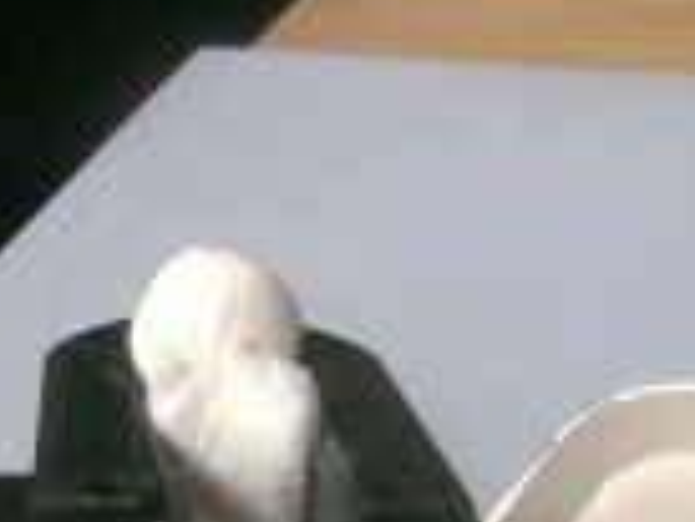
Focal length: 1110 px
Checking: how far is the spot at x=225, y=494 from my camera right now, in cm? ~8.9 cm
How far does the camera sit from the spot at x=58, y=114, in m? ~1.152 m
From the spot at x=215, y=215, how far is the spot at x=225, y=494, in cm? ~38.0 cm
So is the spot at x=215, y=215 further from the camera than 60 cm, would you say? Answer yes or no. no
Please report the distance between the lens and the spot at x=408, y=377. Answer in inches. ~13.8 in
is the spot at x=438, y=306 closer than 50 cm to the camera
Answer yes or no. yes
